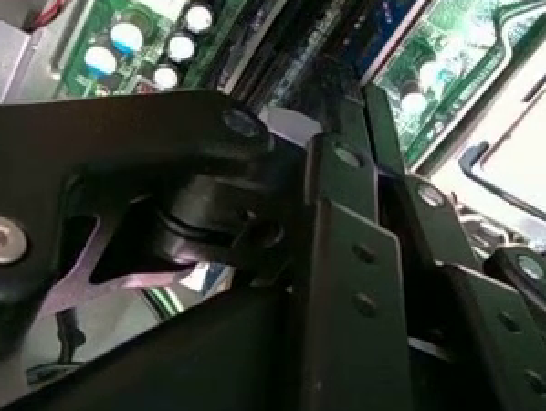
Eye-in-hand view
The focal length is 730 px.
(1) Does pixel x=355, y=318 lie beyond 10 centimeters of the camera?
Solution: no
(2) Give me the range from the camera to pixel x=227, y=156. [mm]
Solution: about 110 millimeters
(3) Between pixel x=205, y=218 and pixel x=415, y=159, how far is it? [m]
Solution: about 0.091 meters
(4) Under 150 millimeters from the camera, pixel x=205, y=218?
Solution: yes
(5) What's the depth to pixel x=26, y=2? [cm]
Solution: about 18.8 centimeters
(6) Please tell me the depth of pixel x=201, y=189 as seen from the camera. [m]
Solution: about 0.111 meters
